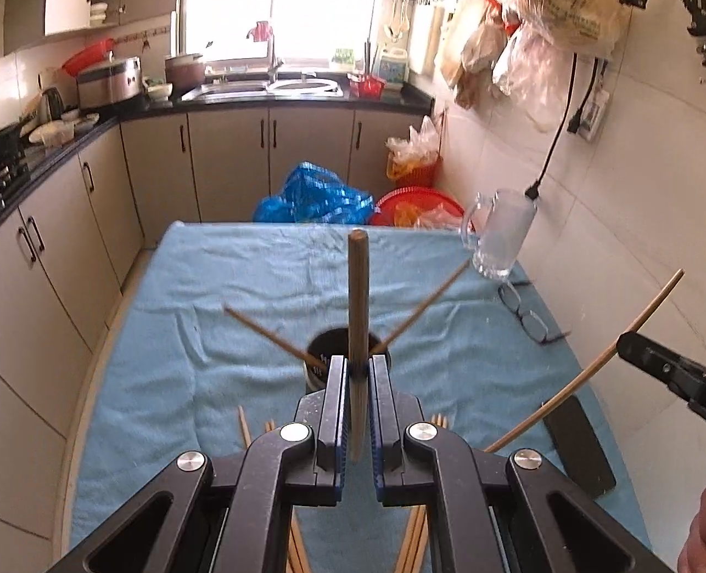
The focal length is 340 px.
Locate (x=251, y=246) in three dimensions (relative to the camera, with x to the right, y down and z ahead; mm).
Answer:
(-180, -71, 579)

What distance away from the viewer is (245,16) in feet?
4.48

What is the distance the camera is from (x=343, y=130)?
1358 mm

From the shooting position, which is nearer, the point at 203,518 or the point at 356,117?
the point at 203,518

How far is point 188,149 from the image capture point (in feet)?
4.26

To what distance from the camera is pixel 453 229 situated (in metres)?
0.99

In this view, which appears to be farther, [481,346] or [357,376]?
[481,346]

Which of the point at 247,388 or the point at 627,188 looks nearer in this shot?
the point at 247,388

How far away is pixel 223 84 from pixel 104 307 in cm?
125.3

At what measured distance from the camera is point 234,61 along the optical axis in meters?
1.54

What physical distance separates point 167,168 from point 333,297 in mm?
1309

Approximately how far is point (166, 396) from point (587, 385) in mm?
601

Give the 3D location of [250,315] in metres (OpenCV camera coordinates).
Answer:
(-0.146, 0.042, 0.463)

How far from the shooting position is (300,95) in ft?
4.16

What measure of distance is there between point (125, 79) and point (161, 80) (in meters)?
0.43

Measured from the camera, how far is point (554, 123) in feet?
1.90

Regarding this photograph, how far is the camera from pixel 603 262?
0.53m

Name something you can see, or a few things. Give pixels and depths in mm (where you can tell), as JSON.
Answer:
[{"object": "blue cloth", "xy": [230, 363], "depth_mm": 400}, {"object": "black holder", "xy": [329, 352]}, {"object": "clear glass mug", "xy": [504, 236]}]
